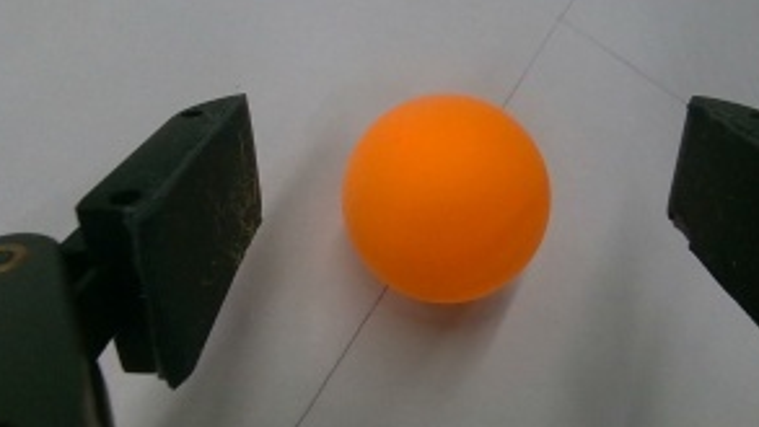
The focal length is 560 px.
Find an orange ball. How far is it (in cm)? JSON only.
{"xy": [446, 192], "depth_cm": 9.1}
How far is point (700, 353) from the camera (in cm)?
13.2
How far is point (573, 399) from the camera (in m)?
0.121
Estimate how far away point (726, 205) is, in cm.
9.1
